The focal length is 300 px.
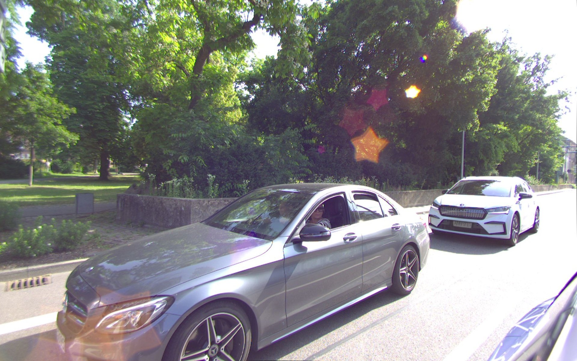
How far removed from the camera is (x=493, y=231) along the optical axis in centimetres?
671

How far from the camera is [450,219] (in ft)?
23.5

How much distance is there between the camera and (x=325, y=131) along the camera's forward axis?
13978mm

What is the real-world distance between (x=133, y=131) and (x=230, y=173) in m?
18.2

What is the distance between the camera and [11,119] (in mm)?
20863

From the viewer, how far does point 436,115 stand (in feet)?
63.3

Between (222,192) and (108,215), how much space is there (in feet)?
10.6

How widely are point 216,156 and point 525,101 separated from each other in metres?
25.7

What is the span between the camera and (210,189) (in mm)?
7892

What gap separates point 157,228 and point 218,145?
2928mm

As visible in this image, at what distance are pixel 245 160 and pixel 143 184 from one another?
3266mm

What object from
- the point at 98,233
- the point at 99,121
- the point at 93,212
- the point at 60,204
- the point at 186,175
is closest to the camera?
the point at 98,233

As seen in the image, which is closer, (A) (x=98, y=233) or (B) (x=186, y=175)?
(A) (x=98, y=233)

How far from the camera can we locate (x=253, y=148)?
31.7ft

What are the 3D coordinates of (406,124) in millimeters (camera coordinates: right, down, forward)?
(9927, -4090, 24350)

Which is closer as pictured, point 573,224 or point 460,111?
point 573,224

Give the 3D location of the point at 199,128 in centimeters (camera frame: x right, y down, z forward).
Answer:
(-251, -138, 882)

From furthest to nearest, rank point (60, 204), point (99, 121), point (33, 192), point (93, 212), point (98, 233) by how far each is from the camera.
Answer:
point (99, 121) → point (33, 192) → point (60, 204) → point (93, 212) → point (98, 233)

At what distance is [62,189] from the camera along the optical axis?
20.7 m

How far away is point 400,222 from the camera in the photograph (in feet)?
32.8

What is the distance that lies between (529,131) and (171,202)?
3689 centimetres

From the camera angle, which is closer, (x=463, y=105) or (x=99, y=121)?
(x=463, y=105)

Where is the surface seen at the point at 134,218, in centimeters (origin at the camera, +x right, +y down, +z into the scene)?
(-393, 104, 781)
